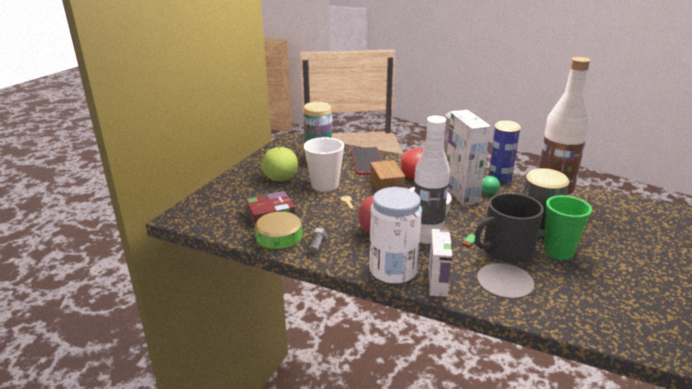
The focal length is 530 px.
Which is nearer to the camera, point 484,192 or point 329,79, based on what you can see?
point 484,192

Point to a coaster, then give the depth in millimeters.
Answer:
[505, 281], 869 millimeters

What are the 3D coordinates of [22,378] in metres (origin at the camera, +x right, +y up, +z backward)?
(-1.106, -0.629, -1.806)

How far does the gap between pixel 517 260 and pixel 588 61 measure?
382 mm

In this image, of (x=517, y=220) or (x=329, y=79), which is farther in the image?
(x=329, y=79)

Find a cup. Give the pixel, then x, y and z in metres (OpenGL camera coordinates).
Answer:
(324,163), at (-0.045, 0.066, -1.115)

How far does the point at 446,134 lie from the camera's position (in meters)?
1.203

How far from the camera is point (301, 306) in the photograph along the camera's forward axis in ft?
6.969

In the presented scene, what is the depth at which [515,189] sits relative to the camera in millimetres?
1160

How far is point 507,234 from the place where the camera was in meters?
0.898

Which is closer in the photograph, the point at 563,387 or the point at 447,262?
the point at 447,262

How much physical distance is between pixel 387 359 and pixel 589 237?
1064mm

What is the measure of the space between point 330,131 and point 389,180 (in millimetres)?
210

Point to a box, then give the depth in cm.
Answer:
(269, 205), 104.4 cm

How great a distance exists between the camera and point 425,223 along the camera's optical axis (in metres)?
0.956

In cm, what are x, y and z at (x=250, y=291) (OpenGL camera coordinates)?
(-28.2, -28.7, -156.6)

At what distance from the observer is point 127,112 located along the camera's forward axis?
39.69 inches

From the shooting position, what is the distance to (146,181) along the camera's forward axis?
1.089 meters

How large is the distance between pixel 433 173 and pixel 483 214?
0.217 meters

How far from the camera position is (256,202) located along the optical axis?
105.5cm
